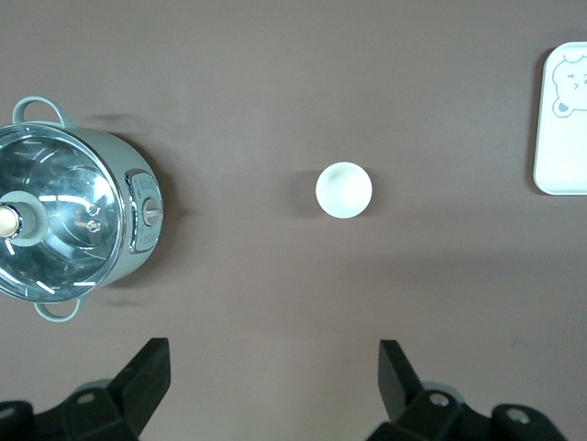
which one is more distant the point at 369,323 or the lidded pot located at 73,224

the point at 369,323

